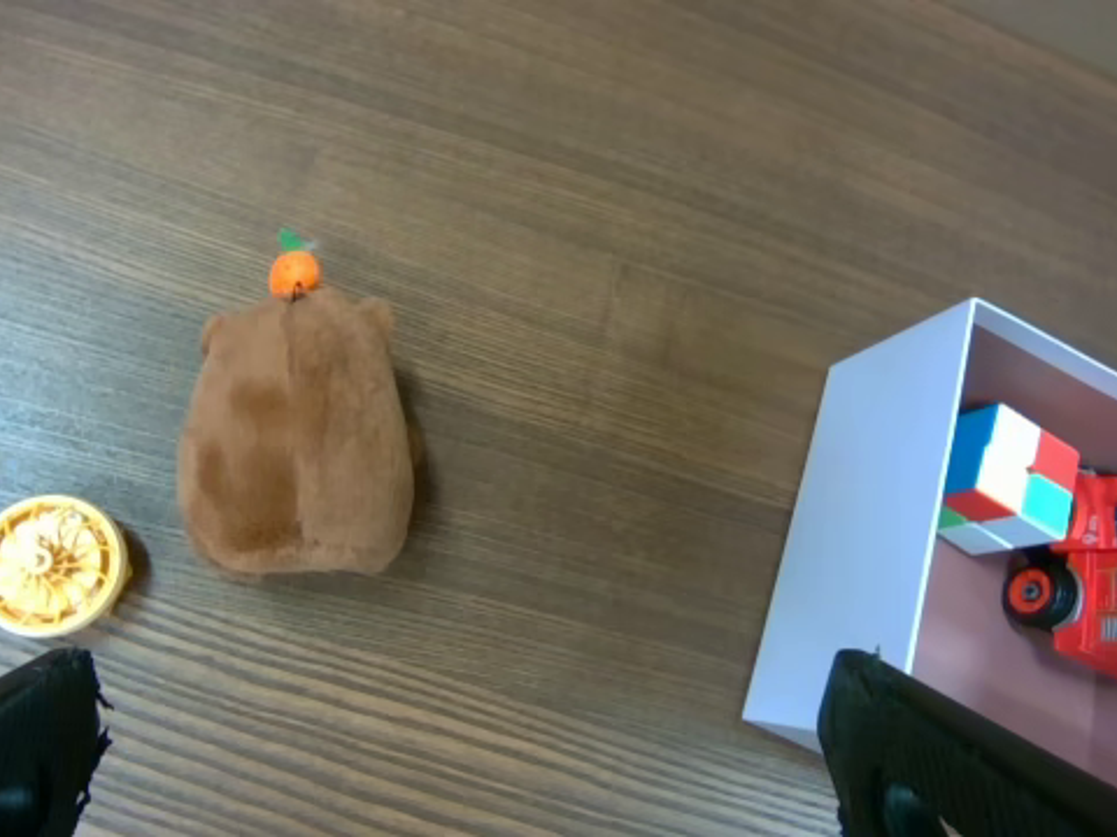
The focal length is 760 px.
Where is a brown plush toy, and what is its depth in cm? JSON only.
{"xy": [294, 445], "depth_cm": 24.9}
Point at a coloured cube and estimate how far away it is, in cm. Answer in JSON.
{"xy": [1013, 466], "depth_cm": 34.4}
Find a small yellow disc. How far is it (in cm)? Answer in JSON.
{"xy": [52, 570], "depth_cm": 27.1}
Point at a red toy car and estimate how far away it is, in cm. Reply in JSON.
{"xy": [1111, 591], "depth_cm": 34.0}
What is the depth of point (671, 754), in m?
0.327
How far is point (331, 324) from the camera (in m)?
0.275
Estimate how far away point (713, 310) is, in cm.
39.4
